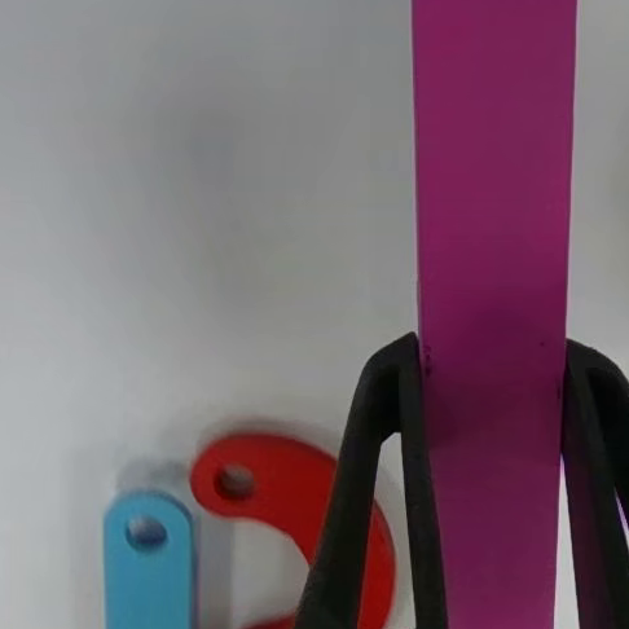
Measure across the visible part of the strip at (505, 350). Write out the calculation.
Real span ≈ 2.1 cm
Opposite edges: (419, 350), (564, 350)
Span in pixels = 564 - 419 = 145 px
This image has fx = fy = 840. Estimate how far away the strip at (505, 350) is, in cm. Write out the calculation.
Distance from the camera = focal length * real span / span in pixels = 840 * 2.1 / 145 = 12.2 cm
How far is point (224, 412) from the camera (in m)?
0.194
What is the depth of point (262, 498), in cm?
19.1
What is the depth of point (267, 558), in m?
0.204
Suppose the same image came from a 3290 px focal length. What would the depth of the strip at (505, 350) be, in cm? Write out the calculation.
Distance from the camera = focal length * real span / span in pixels = 3290 * 2.1 / 145 = 47.6 cm
